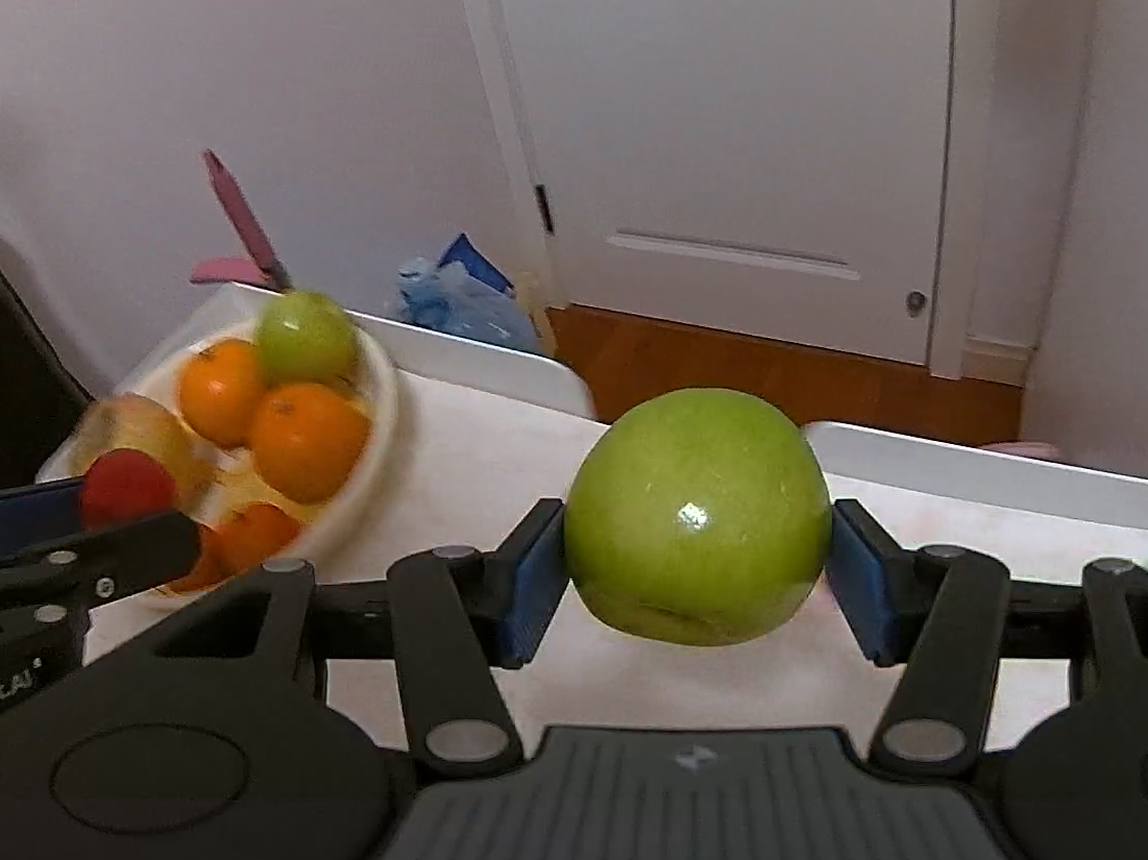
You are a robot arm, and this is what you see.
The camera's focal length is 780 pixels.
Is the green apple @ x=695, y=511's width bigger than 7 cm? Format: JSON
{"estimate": false}
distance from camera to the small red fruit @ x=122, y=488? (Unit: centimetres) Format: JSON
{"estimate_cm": 15.4}
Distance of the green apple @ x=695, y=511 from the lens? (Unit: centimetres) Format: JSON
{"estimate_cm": 11.0}
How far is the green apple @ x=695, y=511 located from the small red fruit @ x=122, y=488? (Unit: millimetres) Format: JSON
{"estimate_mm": 151}
